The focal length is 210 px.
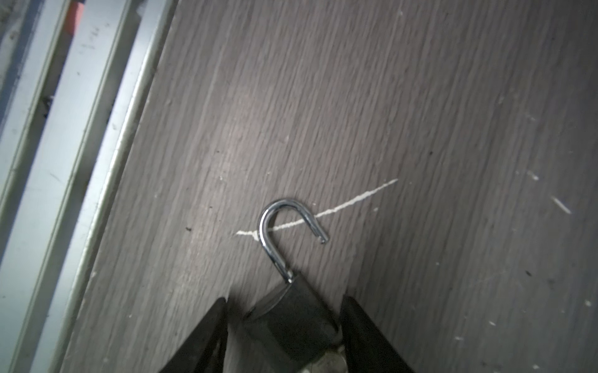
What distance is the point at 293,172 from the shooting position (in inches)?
3.95

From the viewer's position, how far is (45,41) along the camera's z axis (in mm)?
104

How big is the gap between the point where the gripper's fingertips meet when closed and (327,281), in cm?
2.3

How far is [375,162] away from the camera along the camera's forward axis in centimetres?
9.9

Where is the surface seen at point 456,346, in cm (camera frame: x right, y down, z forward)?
(7.9, 6.8, 9.6)

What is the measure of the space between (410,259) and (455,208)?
31 mm

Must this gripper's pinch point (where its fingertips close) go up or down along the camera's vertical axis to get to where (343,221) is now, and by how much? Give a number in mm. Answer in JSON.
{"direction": "up", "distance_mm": 36}

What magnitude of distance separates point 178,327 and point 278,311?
0.171 feet

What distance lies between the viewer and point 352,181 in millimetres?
99

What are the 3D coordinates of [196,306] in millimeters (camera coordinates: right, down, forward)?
(-43, 53, 101)

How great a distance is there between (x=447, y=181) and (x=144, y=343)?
162mm

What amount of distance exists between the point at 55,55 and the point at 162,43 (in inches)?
2.10

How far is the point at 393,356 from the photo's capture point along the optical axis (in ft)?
0.200

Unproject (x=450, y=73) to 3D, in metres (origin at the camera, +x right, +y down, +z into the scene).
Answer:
(0.078, -0.051, 0.099)

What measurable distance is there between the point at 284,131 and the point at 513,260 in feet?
0.394

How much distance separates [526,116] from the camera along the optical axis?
9.7 centimetres

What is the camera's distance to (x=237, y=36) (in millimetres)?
103

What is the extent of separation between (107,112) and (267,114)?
0.262 feet

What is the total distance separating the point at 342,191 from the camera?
0.099 meters

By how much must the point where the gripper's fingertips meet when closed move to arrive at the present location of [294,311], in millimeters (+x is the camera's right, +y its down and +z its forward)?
(5, -3, -8)

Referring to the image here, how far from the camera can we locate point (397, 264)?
98mm

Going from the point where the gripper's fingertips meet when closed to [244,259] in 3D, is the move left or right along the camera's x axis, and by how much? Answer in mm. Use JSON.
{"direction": "left", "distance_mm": 19}
